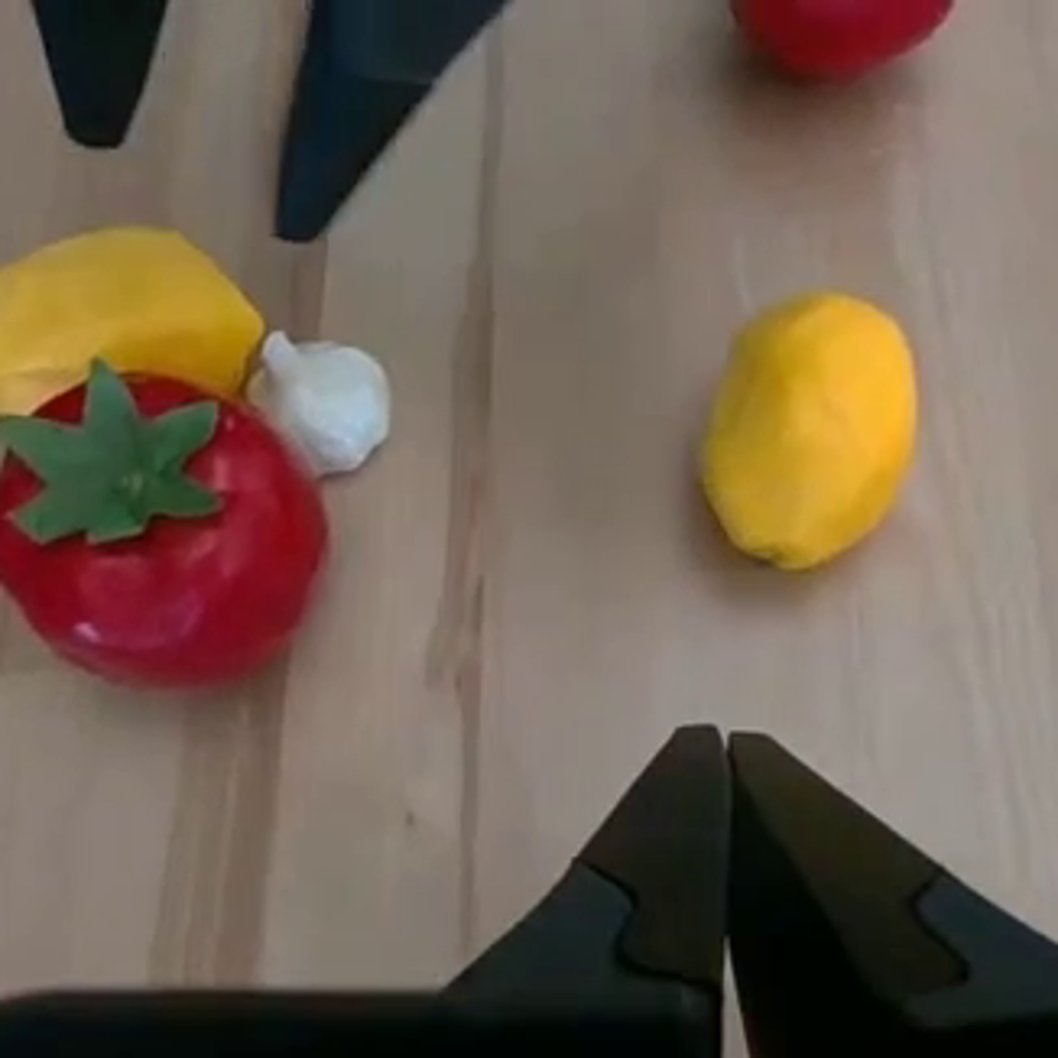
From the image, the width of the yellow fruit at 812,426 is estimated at 46 mm.
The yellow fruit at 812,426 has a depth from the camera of 227 mm.
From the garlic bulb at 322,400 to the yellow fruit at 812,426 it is 118 mm.
